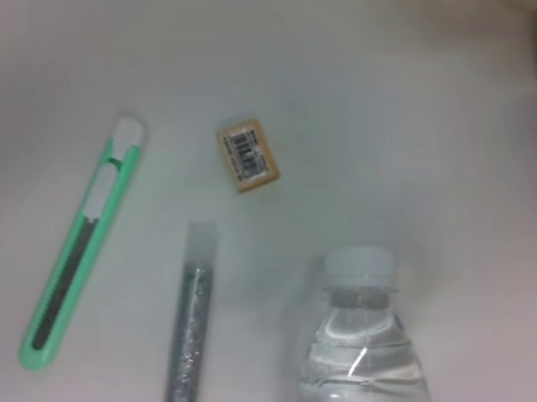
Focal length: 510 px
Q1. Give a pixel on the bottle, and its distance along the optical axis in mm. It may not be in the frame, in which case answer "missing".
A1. column 362, row 351, 226 millimeters

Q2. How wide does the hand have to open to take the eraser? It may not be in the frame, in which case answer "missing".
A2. approx. 22 millimeters

